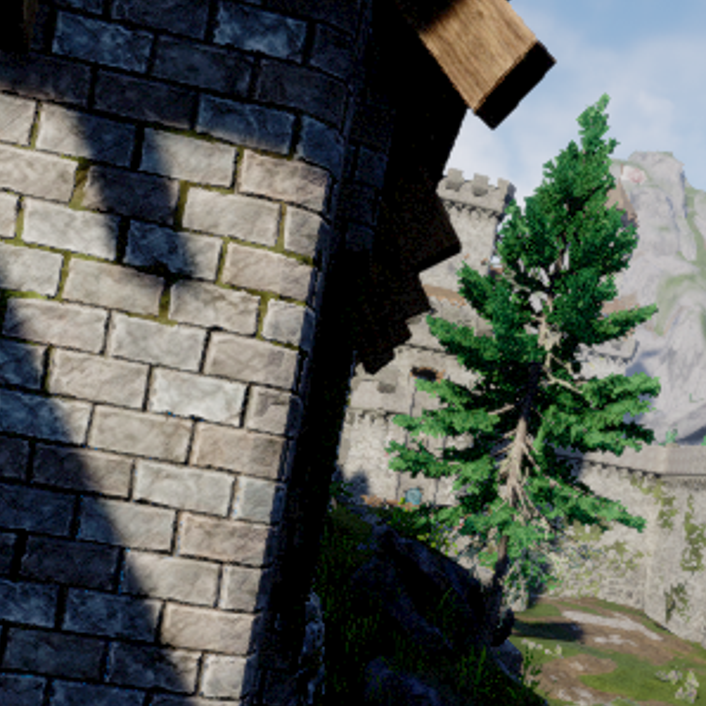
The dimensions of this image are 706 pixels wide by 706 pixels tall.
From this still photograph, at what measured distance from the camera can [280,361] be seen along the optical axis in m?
3.23

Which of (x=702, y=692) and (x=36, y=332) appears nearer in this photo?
(x=36, y=332)

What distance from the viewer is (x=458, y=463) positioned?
44.2 ft

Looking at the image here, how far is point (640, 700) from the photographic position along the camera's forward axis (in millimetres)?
35688

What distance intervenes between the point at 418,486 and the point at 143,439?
182 feet

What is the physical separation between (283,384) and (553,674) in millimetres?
39719

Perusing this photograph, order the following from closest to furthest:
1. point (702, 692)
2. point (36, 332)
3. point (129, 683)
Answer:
point (129, 683) → point (36, 332) → point (702, 692)

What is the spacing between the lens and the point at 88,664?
2.99 m

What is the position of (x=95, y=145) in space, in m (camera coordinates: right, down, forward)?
(-1.00, -0.78, 3.33)

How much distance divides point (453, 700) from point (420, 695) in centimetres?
48

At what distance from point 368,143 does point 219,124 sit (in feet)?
2.90

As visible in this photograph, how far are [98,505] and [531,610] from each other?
6092 cm

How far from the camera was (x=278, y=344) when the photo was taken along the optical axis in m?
3.24

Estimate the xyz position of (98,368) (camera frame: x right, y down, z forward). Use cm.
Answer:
(-101, 9, 319)

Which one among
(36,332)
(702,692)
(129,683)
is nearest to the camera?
(129,683)

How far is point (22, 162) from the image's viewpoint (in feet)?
10.8

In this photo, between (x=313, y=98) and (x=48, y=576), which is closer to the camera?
(x=48, y=576)

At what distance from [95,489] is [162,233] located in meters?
1.06

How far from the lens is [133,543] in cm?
308

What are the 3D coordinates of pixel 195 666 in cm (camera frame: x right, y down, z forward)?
(-65, 130, 300)

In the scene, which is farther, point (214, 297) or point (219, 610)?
point (214, 297)

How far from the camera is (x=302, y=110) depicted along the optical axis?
133 inches

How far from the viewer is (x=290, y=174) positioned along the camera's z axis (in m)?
3.34
